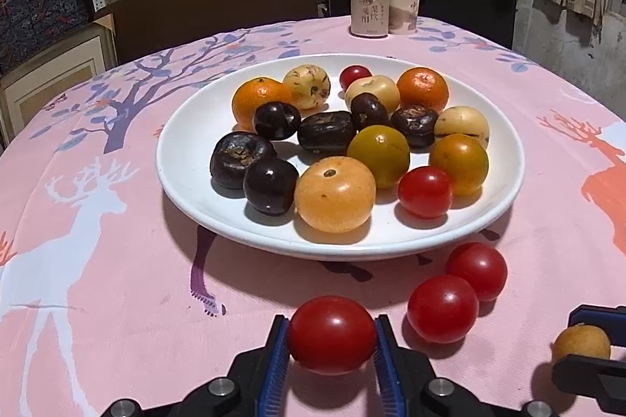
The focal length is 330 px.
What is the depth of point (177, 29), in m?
0.97
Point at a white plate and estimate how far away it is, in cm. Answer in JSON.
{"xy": [202, 120], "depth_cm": 23.7}
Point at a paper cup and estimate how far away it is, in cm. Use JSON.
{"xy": [404, 1], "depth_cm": 44.6}
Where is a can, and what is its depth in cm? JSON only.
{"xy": [368, 1], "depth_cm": 42.7}
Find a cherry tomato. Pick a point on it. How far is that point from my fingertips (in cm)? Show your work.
Where the fingertips would meet: at (329, 330), depth ~ 13.1 cm
Cherry tomato: at (330, 332), depth ~ 10.3 cm
Ahead = object depth - fingertip depth = 10.3 - 13.1 = -2.8 cm
Right of the fingertips ~ 0.0 cm
Down from the fingertips ~ -0.6 cm
Distance = sqrt(ahead**2 + right**2 + down**2) = sqrt((-2.8)**2 + 0.0**2 + (-0.6)**2) = 2.9 cm
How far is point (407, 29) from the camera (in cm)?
49.0
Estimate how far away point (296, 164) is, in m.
0.22
